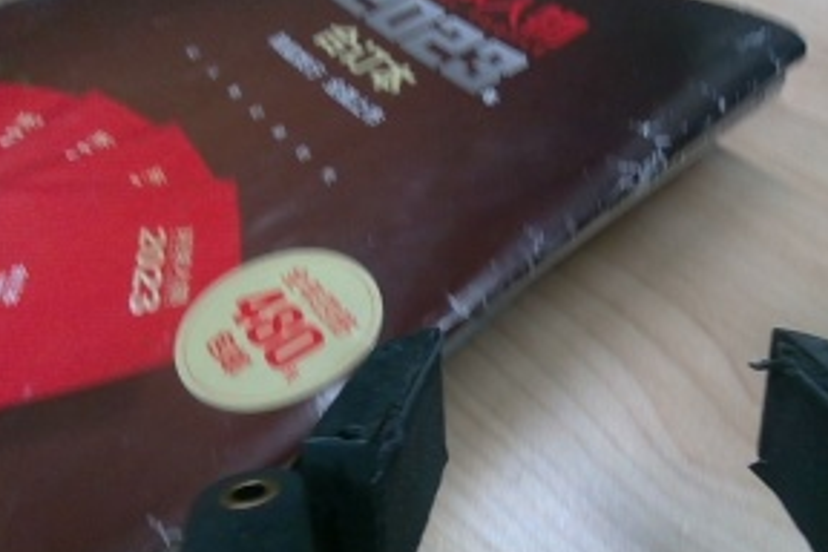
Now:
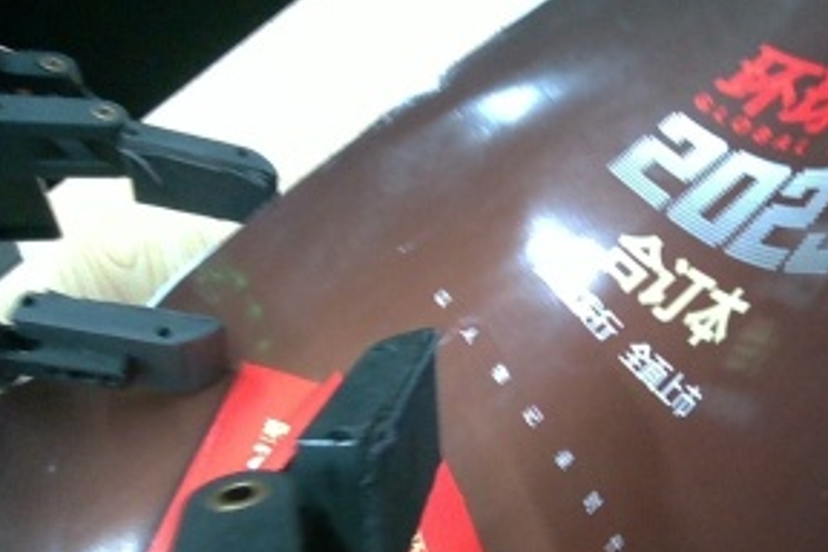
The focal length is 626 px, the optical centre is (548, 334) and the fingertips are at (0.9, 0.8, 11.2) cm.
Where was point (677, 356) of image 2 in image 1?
[365, 92]
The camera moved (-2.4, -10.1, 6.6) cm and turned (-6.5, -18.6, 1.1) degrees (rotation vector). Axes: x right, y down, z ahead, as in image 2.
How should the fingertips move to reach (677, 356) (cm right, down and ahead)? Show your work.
Same point in image 1: (365, 92)
Lens distortion: small
Corrected for the turn = (365, 92) rotated by (6.5, 18.6, -1.1) degrees = (564, 20)
Shift in y = 20 − 356 = -336 px
Pixels from centre = 20 − 334 = -314 px
Depth = (focal length × move down − pixels from centre × move ahead) / shift = (626 × (-10.1) − (-314) × 6.6) / (-336) = (-6322.6 − (-2072.4)) / (-336) = -4250.2 / (-336) = 12.6 cm
Right of the camera = (x − centre x) × depth / focal length = (677 − 548) × 12.6 / 626 = 2.6 cm
Down from the camera = (y − centre y) × depth / focal length = (356 − 334) × 12.6 / 626 = 0.4 cm
Offset = (right, down, depth) − fingertips = (2.6, 0.4, 12.6) − (0.9, 0.8, 11.2) = (1.7, -0.4, 1.4) cm
Between the fingers? maybe
